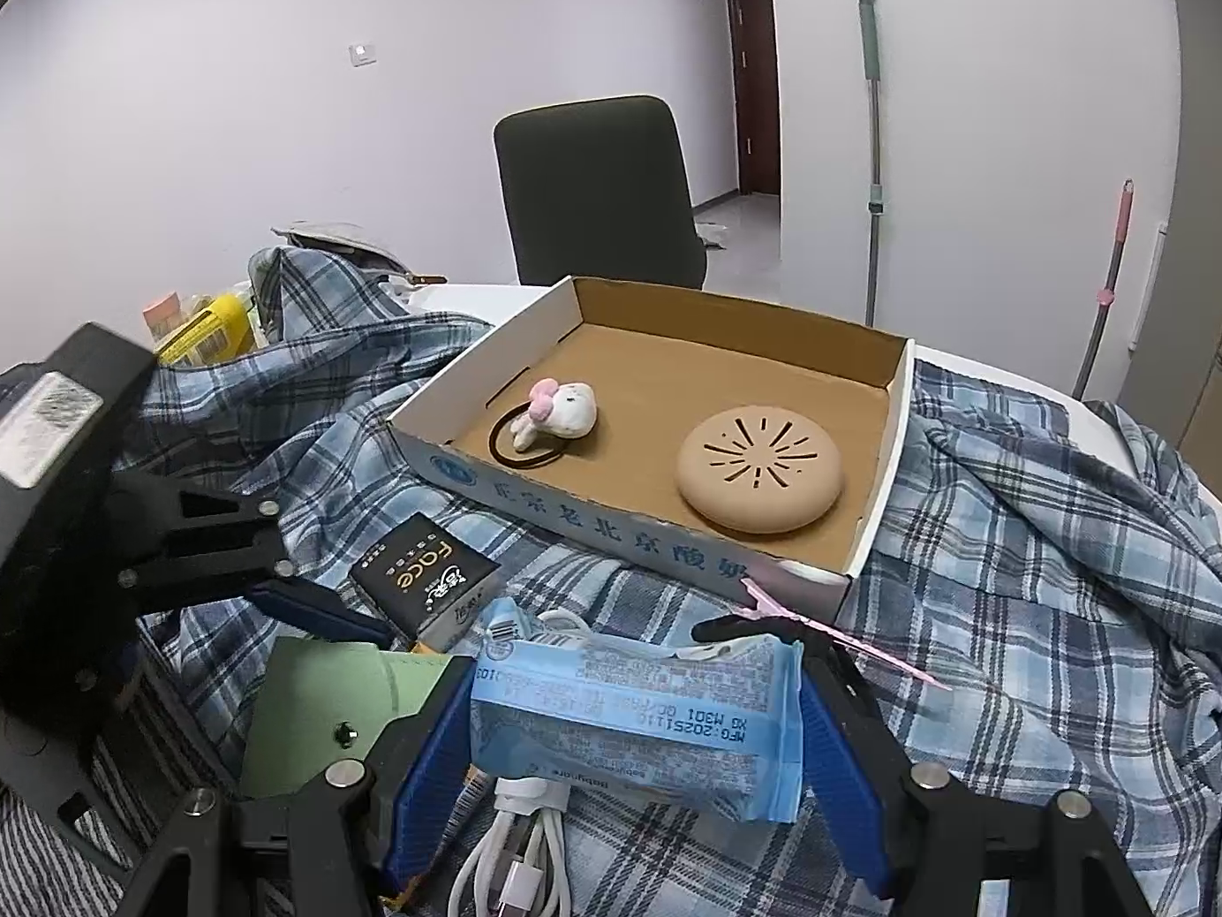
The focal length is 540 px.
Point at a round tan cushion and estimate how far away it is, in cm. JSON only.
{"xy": [758, 466], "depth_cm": 25.2}
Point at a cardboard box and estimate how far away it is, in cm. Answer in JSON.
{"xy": [665, 359], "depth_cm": 34.7}
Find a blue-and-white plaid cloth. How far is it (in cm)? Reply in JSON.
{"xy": [1076, 602], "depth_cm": 19.3}
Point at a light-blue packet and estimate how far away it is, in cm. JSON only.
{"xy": [699, 726], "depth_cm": 9.9}
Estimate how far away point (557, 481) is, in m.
0.282
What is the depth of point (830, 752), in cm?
8.6
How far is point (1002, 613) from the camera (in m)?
0.199
